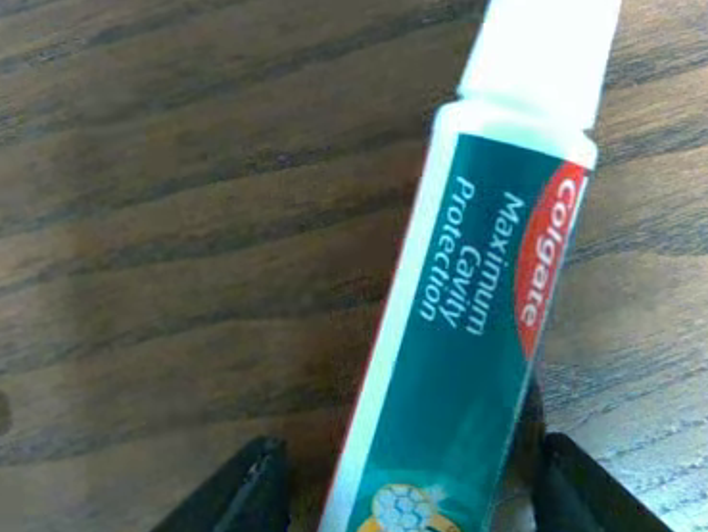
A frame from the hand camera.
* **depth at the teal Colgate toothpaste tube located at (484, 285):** 3.0 in.
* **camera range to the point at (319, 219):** 3.8 in.
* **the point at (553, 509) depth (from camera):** 3.2 in.
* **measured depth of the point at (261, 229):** 3.8 in.
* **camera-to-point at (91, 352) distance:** 3.9 in.
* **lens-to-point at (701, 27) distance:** 3.6 in.
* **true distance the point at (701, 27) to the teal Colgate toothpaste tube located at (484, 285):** 2.2 in.
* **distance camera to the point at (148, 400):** 3.9 in.
